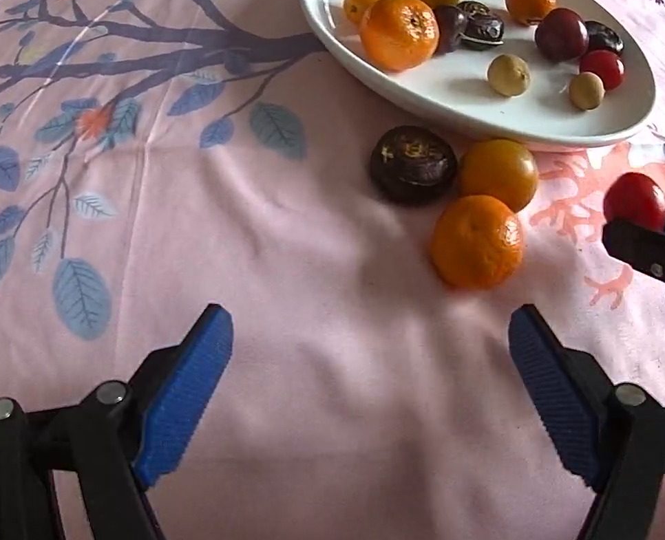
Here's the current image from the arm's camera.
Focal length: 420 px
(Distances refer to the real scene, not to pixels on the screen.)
the spot at (20, 164) to the spot at (546, 446) dist = 0.29 metres
viewer distance to the spot at (564, 336) = 0.16 metres
camera-to-spot at (89, 60) distance = 0.23 metres
the spot at (20, 164) distance from viewpoint = 0.19 metres
the spot at (546, 446) camera range = 0.14 metres
the spot at (111, 18) vs the spot at (224, 109) nearer = the spot at (224, 109)
the spot at (575, 81) depth from viewpoint = 0.21 metres
measured distance the spot at (89, 60) to the spot at (224, 109) = 0.13 metres
